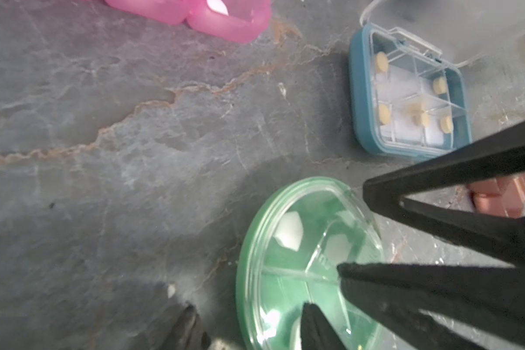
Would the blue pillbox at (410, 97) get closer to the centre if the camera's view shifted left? no
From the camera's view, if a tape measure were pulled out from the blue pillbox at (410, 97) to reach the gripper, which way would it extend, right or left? left
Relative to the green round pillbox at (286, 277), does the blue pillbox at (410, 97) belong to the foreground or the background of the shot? the background
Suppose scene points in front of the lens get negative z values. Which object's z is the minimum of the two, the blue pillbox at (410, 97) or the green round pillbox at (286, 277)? the blue pillbox
